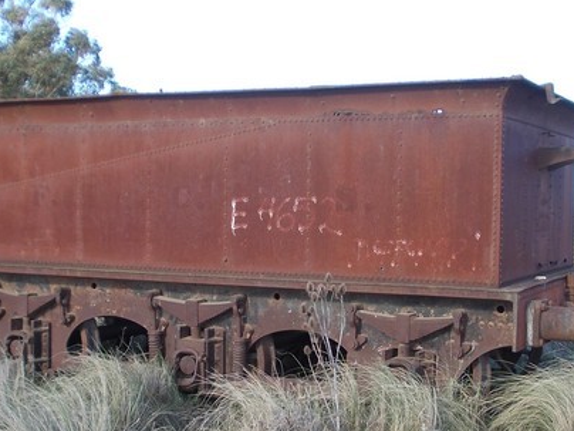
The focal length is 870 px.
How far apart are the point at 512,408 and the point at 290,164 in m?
2.53

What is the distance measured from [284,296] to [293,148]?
119 centimetres

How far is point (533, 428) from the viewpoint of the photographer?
237 inches

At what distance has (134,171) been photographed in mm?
7737

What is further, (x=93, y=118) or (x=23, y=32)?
(x=23, y=32)

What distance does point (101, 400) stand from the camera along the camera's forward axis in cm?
608

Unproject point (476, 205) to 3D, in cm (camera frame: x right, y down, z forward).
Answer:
(138, -7, 638)

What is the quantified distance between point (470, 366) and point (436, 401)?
2.48ft

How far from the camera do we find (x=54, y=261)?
323 inches

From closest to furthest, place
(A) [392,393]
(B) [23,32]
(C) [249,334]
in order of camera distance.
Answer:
(A) [392,393] < (C) [249,334] < (B) [23,32]

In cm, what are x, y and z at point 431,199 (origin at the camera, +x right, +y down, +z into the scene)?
(107, -11, 652)

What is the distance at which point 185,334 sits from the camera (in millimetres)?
7509

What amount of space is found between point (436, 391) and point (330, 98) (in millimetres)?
2377

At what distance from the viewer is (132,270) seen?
25.3 feet

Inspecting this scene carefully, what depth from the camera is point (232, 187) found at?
7.26 m

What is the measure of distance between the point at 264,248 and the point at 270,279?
29cm

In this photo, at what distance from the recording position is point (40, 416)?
553 centimetres

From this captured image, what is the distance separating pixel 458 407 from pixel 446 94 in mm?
2258

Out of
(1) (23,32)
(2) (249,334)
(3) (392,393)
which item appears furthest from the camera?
(1) (23,32)

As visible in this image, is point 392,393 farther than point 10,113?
No

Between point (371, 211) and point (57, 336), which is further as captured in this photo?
point (57, 336)

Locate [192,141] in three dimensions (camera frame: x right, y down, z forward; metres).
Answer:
(-0.80, -0.62, 7.44)

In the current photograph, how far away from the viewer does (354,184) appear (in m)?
6.79
